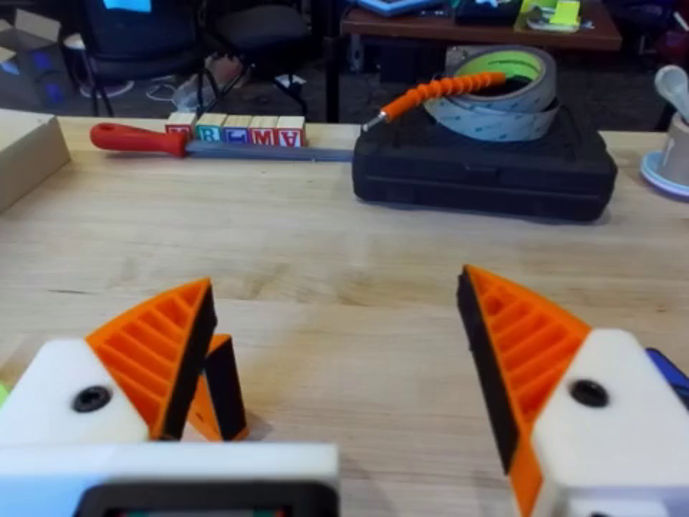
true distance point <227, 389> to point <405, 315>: 16.3 cm
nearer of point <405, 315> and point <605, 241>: point <405, 315>
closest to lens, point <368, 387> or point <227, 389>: point <227, 389>
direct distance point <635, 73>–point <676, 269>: 318.3 cm
